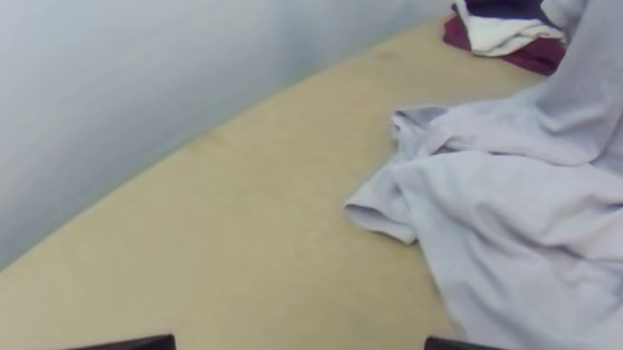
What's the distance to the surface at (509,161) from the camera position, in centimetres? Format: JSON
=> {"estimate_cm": 34.5}
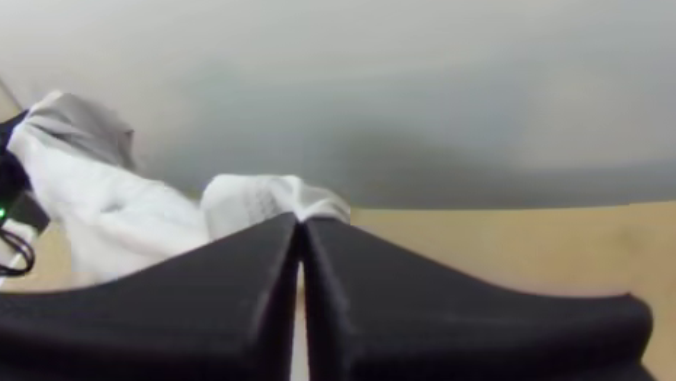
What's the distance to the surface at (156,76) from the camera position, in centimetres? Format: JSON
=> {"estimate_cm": 73.3}
